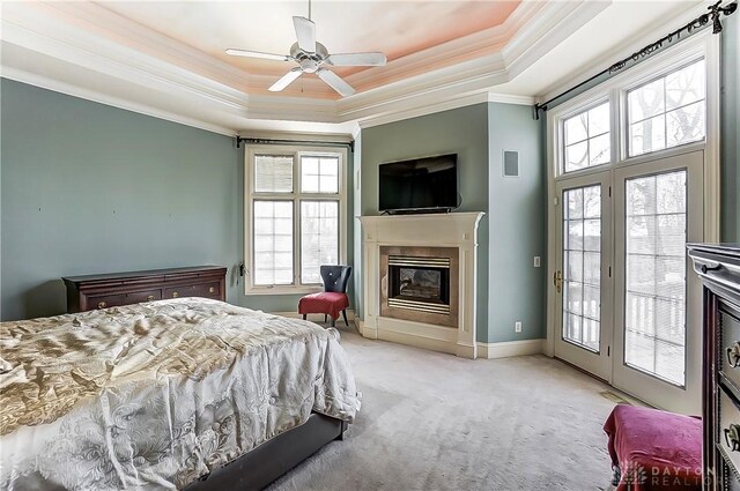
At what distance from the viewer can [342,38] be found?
3.78 metres

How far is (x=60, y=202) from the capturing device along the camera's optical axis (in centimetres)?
377

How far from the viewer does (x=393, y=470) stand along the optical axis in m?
2.08

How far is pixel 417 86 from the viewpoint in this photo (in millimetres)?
4309

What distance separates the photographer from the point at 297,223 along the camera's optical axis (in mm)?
5707

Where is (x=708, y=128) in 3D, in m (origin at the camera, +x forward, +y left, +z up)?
(2.44, -2.32, 0.80)

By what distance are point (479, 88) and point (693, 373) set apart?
3.18m

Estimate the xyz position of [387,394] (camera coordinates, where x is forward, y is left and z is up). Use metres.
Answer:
(3.09, -0.16, -1.30)

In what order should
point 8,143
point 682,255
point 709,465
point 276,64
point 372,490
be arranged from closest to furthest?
point 709,465 → point 372,490 → point 682,255 → point 8,143 → point 276,64

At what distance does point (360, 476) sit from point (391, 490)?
0.20 m

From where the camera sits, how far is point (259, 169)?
5625 millimetres

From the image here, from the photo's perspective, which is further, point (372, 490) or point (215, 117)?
point (215, 117)

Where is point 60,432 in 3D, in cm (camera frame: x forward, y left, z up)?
(117, 102, -62)

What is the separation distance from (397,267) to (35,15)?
4.28 metres

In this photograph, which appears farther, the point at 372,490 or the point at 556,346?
the point at 556,346

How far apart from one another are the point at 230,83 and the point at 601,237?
15.2 feet

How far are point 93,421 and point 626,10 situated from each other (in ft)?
13.0

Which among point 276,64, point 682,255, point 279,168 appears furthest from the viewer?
point 279,168

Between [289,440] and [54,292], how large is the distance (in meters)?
3.38

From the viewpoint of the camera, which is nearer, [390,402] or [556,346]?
[390,402]

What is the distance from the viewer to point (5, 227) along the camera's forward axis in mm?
3418

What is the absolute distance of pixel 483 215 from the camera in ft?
13.3

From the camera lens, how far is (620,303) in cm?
319
